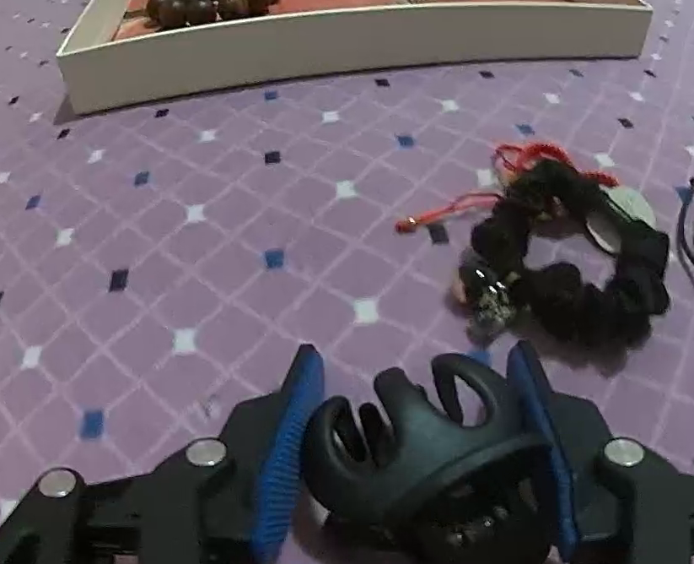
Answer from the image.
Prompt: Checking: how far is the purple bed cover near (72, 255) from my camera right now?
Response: Roughly 16.7 cm.

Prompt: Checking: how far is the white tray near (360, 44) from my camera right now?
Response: Roughly 22.8 cm.

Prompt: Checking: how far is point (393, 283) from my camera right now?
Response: Roughly 15.4 cm.

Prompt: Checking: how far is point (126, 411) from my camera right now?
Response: Roughly 13.1 cm.

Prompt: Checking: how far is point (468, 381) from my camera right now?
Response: Roughly 10.5 cm.

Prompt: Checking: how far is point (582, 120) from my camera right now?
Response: Roughly 20.7 cm.

